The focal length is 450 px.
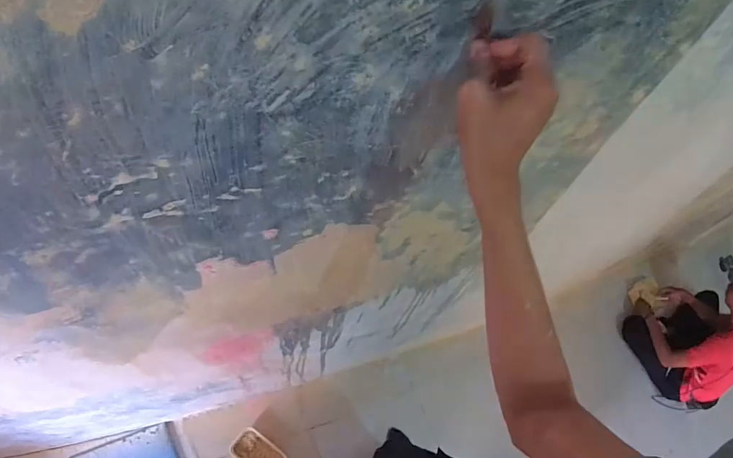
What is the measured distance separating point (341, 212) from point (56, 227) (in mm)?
311

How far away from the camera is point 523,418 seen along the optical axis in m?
0.364

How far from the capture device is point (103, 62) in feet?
0.747

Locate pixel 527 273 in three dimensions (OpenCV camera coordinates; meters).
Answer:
(0.132, 0.036, 0.347)

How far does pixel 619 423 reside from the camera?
1621 mm

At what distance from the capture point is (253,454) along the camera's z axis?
1.263 metres

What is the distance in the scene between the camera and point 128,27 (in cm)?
21.5

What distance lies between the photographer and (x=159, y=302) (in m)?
0.541

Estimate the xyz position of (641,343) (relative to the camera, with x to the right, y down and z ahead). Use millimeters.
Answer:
(1163, 470, 1575)

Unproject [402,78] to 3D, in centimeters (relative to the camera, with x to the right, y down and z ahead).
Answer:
(2.7, -12.3, 34.6)

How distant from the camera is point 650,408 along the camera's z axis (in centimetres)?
154.8

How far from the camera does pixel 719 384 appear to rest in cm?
126.8

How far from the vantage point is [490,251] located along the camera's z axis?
0.358m
